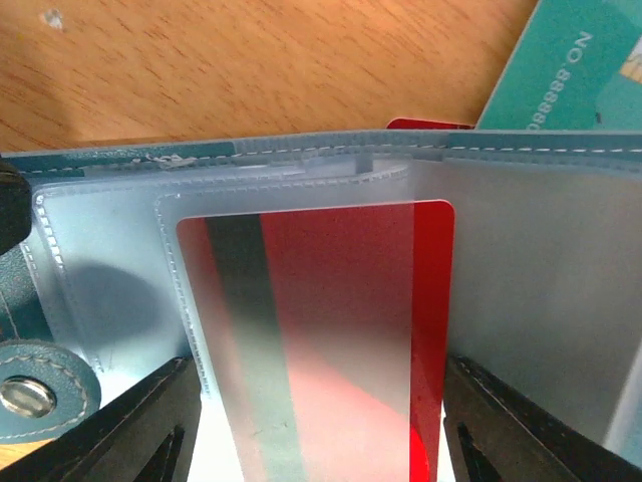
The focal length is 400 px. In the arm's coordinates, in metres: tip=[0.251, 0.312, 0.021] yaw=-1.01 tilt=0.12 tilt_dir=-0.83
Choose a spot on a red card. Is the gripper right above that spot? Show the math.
Red card: pixel (322, 303)
Going straight down, the gripper lands at: (320, 378)
Error right in the picture: about 0.000 m
Error up in the picture: about 0.023 m
Picture right, in the arm's axes = (cos(yaw), sin(yaw)) = (cos(-1.01), sin(-1.01)) = (0.532, -0.847)
Picture up, in the arm's axes = (-sin(yaw), cos(yaw)) = (0.847, 0.532)
Move = error right * picture right + error up * picture up = 0.000 * (0.532, -0.847) + 0.023 * (0.847, 0.532) = (0.019, 0.012) m
Target = tip + move = (0.251, 0.312) + (0.019, 0.012) = (0.270, 0.324) m
Length of the move = sqrt(0.019^2 + 0.012^2) = 0.022 m
Lined up (within 0.02 m)? 0.022 >= 0.02, so no
